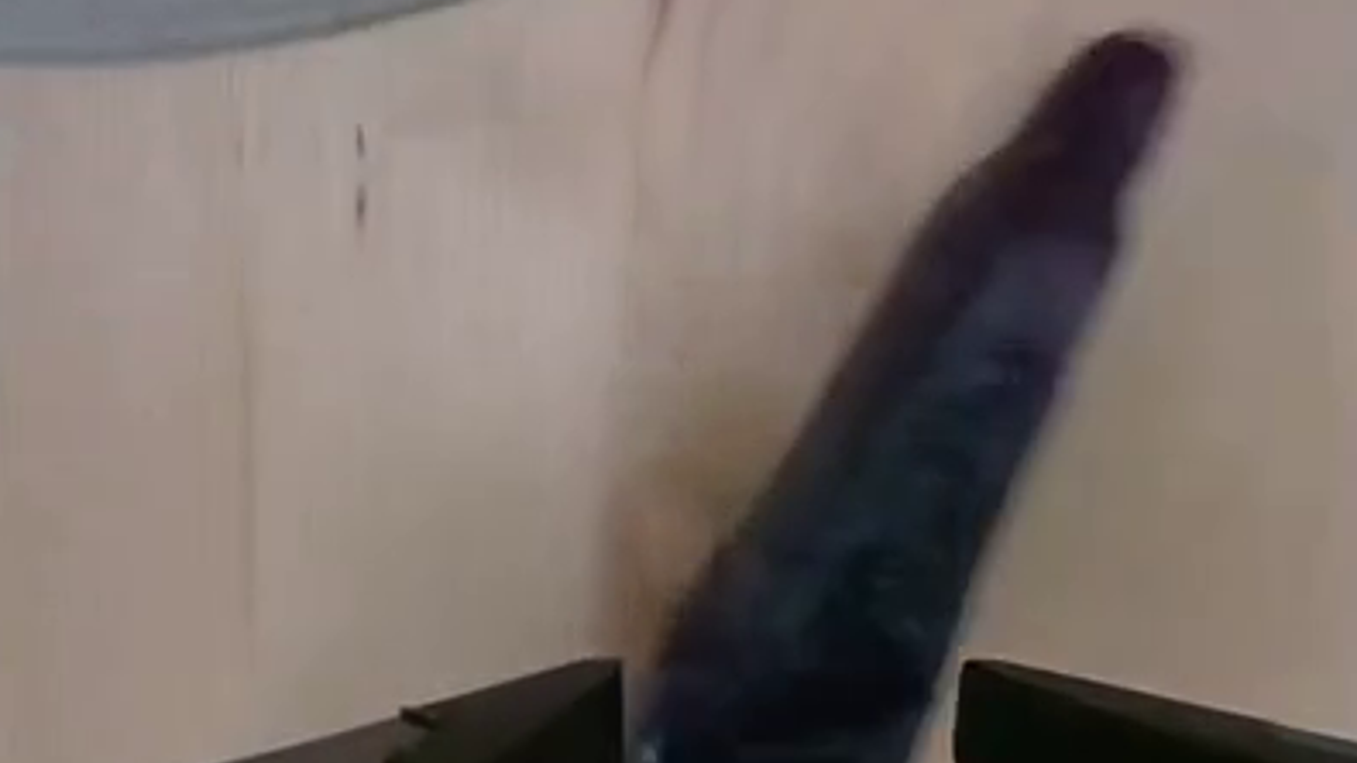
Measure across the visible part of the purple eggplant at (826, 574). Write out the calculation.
Physical span: about 3.5 cm
Endpoints: (732, 536), (958, 627)
Apparent span = sqrt((958 - 732)^2 + (627 - 536)^2) = 244 px
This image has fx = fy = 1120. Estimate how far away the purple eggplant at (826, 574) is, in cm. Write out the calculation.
Distance = focal length * physical span / apparent span = 1120 * 3.5 / 244 = 16.1 cm
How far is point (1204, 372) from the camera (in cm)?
16.0
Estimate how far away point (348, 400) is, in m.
0.162
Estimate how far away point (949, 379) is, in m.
0.152
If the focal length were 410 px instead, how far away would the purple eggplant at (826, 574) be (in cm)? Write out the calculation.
Distance = focal length * physical span / apparent span = 410 * 3.5 / 244 = 5.9 cm
